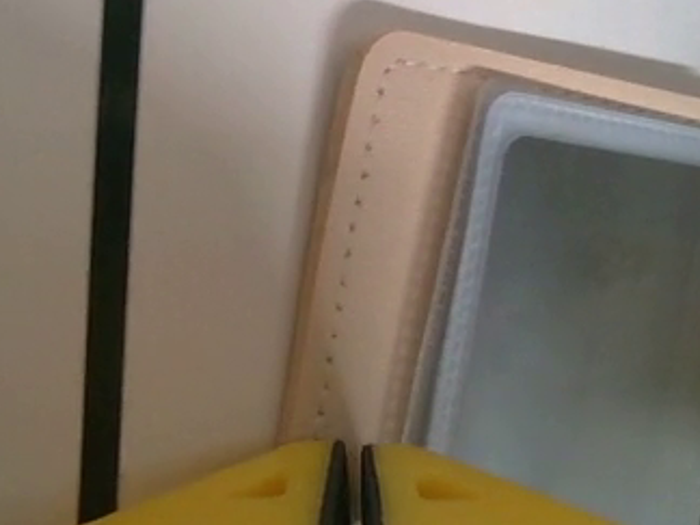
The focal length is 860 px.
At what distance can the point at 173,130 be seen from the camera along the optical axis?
8.3 centimetres

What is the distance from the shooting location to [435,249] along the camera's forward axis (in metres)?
0.095

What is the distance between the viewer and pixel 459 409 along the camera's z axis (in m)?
0.100

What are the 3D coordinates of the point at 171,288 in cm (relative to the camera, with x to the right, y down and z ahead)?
(-1.8, 0.2, 8.6)

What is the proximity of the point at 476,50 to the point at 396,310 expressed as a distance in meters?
0.031

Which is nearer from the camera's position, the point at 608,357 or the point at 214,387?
the point at 214,387

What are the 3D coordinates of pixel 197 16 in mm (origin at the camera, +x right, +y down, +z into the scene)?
(-15, -24, 81)

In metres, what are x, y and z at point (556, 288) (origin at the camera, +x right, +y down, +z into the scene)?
(0.025, 0.003, 0.105)

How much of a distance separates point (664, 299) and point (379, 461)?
50 millimetres

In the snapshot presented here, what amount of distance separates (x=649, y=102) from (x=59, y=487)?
0.285 feet

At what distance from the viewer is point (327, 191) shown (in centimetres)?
9.2

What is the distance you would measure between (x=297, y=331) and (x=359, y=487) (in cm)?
1.9

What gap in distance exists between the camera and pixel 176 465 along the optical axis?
90 mm

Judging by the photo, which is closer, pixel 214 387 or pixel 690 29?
pixel 214 387

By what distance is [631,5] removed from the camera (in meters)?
0.111

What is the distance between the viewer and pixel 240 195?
0.088 m

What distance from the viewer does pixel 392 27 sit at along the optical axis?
93mm

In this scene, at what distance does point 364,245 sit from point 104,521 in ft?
0.124

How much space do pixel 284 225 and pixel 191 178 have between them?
1.2 cm

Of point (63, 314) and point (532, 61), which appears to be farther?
point (532, 61)

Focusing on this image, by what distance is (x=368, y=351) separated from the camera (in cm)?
9.6
